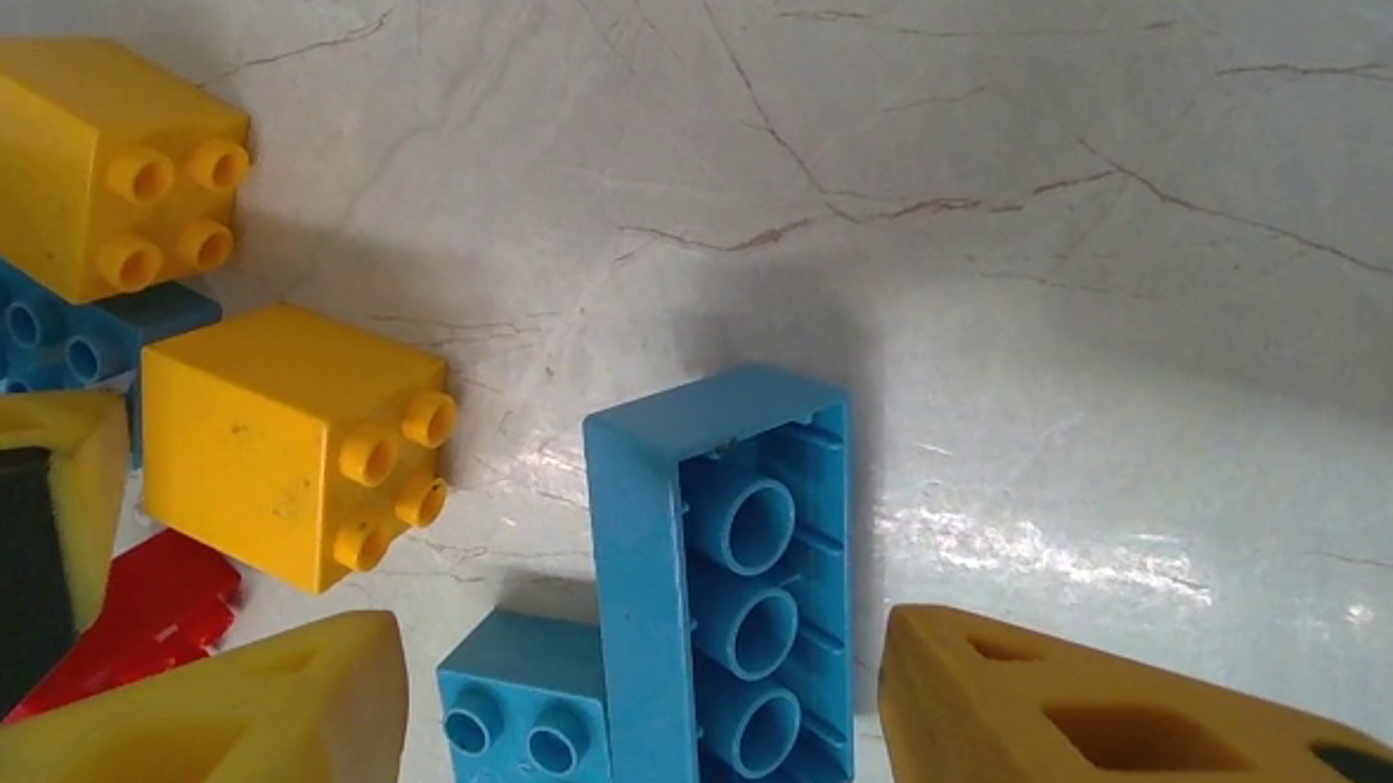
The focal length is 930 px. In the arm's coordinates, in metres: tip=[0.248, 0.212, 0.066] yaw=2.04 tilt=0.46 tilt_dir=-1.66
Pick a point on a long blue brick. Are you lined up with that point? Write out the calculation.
Long blue brick: pixel (731, 618)
Where the gripper would land: (725, 539)
Offset right in the picture ≈ 0.001 m
Offset up in the picture ≈ -0.012 m
Picture right, in the arm's axes = (cos(yaw), sin(yaw)) = (cos(2.04), sin(2.04)) = (-0.452, 0.892)
Picture up, in the arm's axes = (-sin(yaw), cos(yaw)) = (-0.892, -0.452)
Move = offset right × picture right + offset up × picture up = 0.001 × (-0.452, 0.892) + (-0.012) × (-0.892, -0.452) = (0.010, 0.006) m
New position = tip + move = (0.248, 0.212) + (0.010, 0.006) = (0.258, 0.218) m
Distance to move = √(0.010² + 0.006²) = 0.012 m
Lined up (within 0.02 m)? 0.012 < 0.02, so yes
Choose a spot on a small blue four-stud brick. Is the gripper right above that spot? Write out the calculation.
Small blue four-stud brick: pixel (523, 736)
Where the gripper would land: (725, 539)
Offset right in the picture ≈ -0.037 m
Offset up in the picture ≈ -0.047 m
Picture right, in the arm's axes = (cos(yaw), sin(yaw)) = (cos(2.04), sin(2.04)) = (-0.452, 0.892)
Picture up, in the arm's axes = (-sin(yaw), cos(yaw)) = (-0.892, -0.452)
Move = offset right × picture right + offset up × picture up = -0.037 × (-0.452, 0.892) + (-0.047) × (-0.892, -0.452) = (0.059, -0.012) m
New position = tip + move = (0.248, 0.212) + (0.059, -0.012) = (0.307, 0.200) m
Distance to move = √(0.059² + (-0.012)²) = 0.060 m
Lined up (within 0.02 m)? 0.060 ≥ 0.02, so no
